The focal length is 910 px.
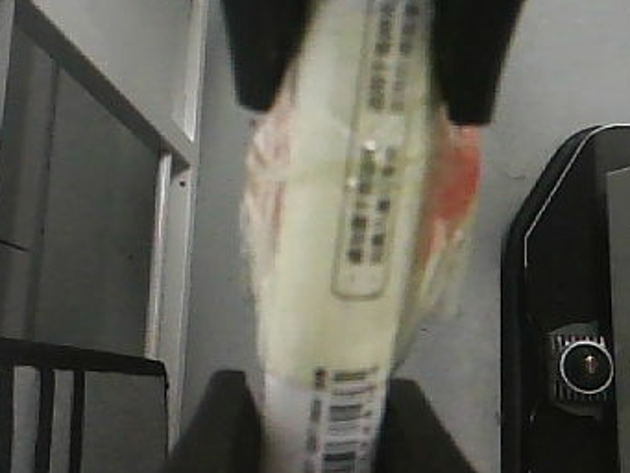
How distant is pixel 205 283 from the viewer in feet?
3.58

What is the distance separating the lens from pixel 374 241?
0.10 m

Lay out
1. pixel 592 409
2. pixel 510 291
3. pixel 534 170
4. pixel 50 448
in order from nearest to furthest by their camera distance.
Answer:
pixel 50 448 < pixel 592 409 < pixel 510 291 < pixel 534 170

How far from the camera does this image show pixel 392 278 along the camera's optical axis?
0.324 feet

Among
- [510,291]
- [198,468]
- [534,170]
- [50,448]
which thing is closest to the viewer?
[198,468]

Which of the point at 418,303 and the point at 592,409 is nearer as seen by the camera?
the point at 418,303

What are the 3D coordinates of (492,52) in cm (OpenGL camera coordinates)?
(1.8, 1.9, -9.1)

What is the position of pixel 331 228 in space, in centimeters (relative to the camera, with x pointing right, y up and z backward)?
(0.2, 0.1, -9.5)

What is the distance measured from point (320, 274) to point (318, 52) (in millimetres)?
23

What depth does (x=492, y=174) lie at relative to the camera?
108.8 centimetres

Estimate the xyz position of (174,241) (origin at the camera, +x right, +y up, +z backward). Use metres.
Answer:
(-0.103, -0.003, -0.671)

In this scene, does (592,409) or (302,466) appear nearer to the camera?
(302,466)

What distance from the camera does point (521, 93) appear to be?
110.3cm

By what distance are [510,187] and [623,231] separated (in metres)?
0.26

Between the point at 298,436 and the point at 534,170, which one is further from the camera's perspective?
the point at 534,170

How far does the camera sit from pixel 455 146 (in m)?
0.10

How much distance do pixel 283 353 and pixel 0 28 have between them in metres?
0.34

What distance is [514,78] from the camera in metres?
1.11

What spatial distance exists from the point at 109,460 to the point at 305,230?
0.45m

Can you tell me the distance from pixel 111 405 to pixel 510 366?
22.32 inches

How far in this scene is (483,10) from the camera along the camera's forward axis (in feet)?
0.28

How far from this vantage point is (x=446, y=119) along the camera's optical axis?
0.10 metres

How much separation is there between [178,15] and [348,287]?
0.62 m
